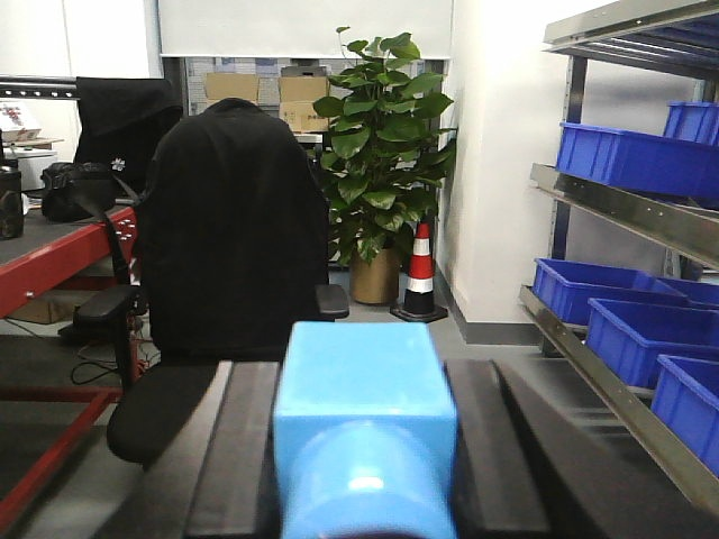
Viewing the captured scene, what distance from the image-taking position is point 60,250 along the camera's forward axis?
54.02 inches

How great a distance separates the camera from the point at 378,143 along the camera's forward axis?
2.932m

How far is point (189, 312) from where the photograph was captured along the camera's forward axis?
1.677 meters

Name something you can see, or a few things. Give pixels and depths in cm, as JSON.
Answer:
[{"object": "potted plant", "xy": [376, 135], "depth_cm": 291.0}, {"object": "light blue block", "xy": [365, 448], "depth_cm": 7.9}]

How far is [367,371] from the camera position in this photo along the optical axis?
0.095 m

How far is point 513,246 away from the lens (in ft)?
8.599

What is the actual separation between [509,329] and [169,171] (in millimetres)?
1801

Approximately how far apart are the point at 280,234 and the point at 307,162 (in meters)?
0.232

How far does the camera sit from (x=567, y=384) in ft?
7.700

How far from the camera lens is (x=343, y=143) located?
9.252 feet

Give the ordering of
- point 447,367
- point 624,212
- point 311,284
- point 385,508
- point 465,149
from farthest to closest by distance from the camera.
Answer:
point 465,149, point 311,284, point 624,212, point 447,367, point 385,508

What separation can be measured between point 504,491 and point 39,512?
1951 millimetres

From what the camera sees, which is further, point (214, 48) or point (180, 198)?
point (214, 48)

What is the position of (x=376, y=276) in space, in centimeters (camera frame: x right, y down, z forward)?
(10.5, 14.1, 314.8)

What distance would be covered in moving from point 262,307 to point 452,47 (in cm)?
216.4

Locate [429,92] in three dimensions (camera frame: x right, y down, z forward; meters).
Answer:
(0.370, -0.830, 2.905)

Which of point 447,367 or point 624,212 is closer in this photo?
point 447,367

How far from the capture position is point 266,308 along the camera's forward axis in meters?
1.707
